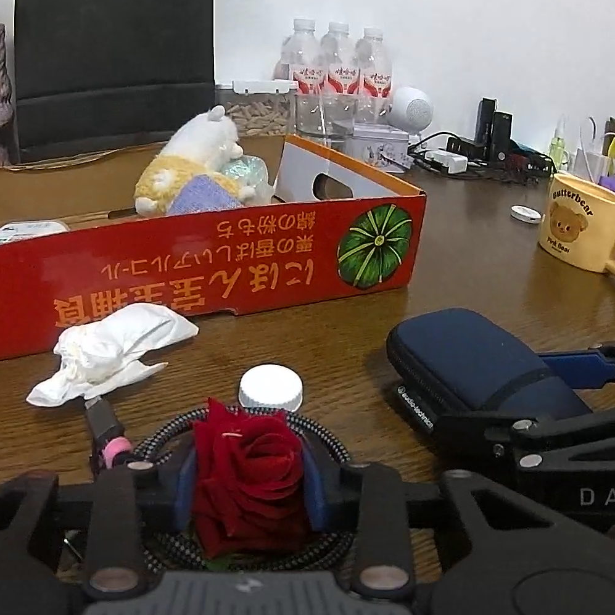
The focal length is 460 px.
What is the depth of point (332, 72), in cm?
61.9
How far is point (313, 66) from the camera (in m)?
0.599
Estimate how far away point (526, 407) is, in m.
0.162
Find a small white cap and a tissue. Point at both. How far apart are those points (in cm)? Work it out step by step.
Small white cap: at (266, 385), depth ≈ 21.4 cm
Tissue: at (99, 354), depth ≈ 21.5 cm
Difference in the image plane ≈ 8.2 cm
Depth difference = 21.5 - 21.4 = 0.1 cm
Straight-line distance = √(difference in the image plane² + depth difference²) = √(8.2² + 0.1²) = 8.2 cm
